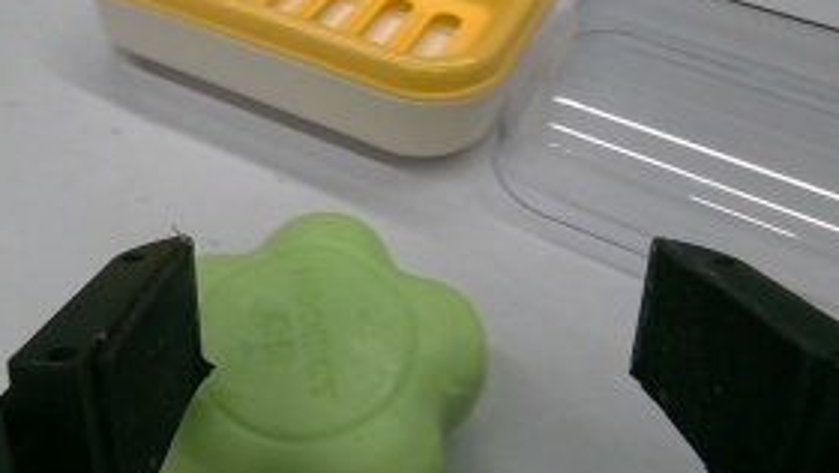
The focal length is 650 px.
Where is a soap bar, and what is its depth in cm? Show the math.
Location: (337, 375)
Edge pixels: (214, 366), (468, 410)
Span in pixels = √((468 − 214)² + (410 − 366)²) = 258 px
True span ≈ 4.5 cm
Depth = focal length × true span / span in pixels = 650 × 4.5 / 258 = 11.3 cm
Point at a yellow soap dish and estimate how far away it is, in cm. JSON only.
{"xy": [328, 7], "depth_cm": 22.3}
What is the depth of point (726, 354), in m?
0.078
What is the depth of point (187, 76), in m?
0.208
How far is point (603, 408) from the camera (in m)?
0.143
